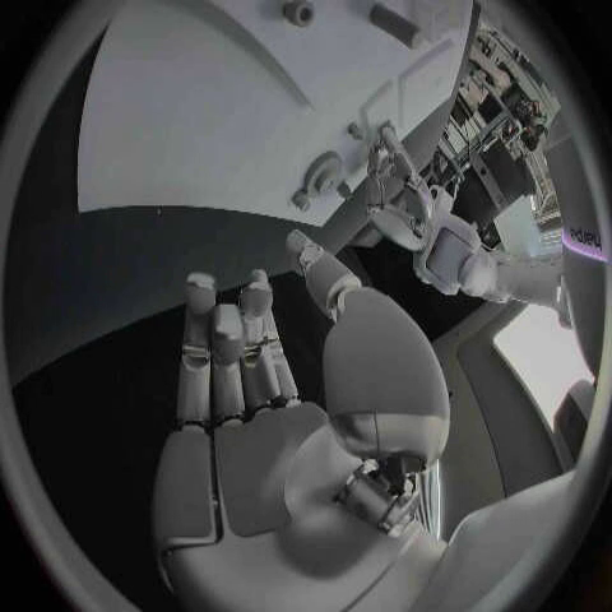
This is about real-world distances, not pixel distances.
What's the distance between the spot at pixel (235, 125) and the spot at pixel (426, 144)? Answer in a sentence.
The spot at pixel (235, 125) and the spot at pixel (426, 144) are 54.3 cm apart.

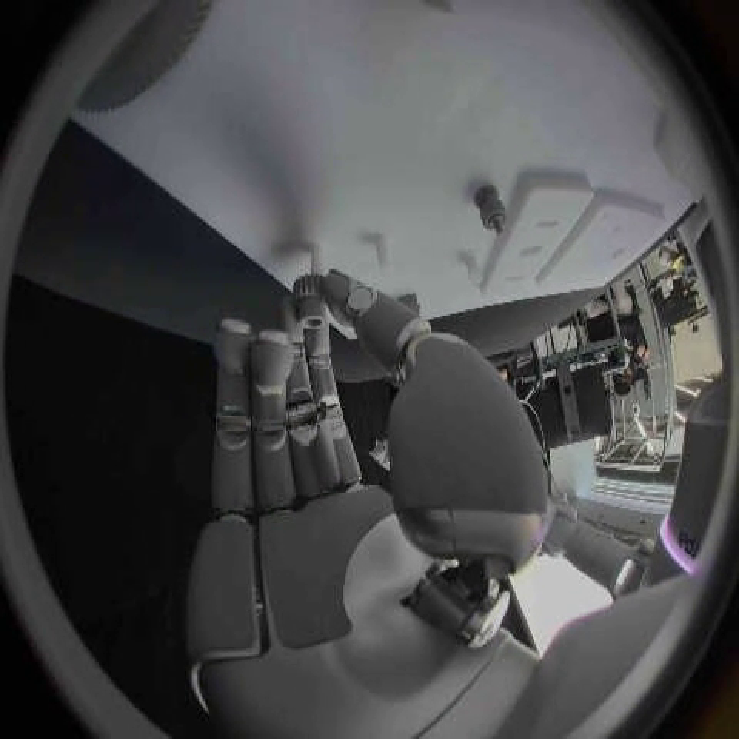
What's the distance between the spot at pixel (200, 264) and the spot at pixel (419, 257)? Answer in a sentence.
The spot at pixel (200, 264) and the spot at pixel (419, 257) are 15.2 cm apart.

